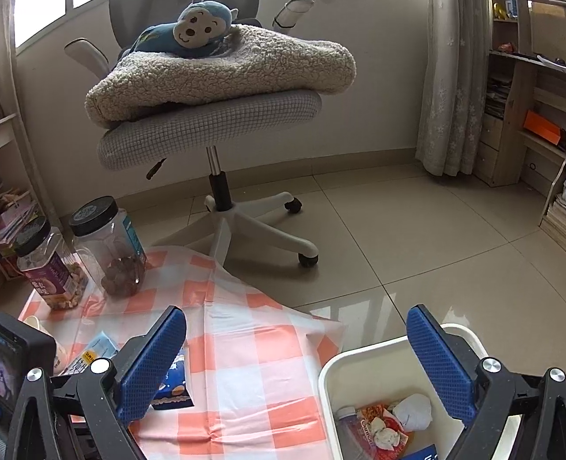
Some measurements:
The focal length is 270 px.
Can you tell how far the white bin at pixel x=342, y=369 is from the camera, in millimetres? 306 millimetres
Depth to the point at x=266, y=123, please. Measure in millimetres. 473 millimetres
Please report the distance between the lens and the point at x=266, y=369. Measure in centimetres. 30.6 centimetres
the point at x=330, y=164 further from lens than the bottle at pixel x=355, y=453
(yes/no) yes
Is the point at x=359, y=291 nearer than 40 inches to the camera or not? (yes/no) yes
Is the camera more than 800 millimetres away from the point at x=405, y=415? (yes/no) no
